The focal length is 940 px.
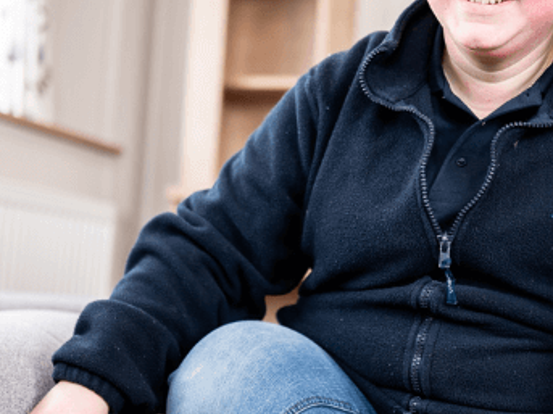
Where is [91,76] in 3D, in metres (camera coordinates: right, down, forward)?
(-0.59, -0.41, 3.01)

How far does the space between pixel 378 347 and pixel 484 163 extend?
0.72ft

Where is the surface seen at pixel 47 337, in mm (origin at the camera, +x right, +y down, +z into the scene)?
(-234, 134, 962)

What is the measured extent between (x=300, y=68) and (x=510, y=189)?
2.01 m

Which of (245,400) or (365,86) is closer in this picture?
(245,400)

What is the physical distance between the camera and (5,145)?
2513 millimetres

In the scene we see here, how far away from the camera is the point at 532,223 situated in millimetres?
929

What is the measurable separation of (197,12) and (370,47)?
5.16 feet

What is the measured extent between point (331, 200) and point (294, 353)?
0.18 m

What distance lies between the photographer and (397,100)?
1034 millimetres

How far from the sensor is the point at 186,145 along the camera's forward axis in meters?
2.56

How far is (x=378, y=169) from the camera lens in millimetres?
1025

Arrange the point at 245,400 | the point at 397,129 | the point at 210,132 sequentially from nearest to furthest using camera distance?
the point at 245,400 < the point at 397,129 < the point at 210,132

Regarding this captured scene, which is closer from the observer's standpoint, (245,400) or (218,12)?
(245,400)

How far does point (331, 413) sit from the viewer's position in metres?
0.90

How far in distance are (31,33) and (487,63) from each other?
1874 mm

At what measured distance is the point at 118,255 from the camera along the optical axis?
3.12 meters

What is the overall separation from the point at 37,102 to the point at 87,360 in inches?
74.7

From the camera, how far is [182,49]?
3.18m

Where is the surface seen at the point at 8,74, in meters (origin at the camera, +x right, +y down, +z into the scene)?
(-0.73, -0.36, 2.57)

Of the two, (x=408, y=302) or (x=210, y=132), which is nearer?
(x=408, y=302)

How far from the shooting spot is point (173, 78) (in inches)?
126

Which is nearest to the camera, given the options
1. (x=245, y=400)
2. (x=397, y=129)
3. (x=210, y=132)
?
(x=245, y=400)
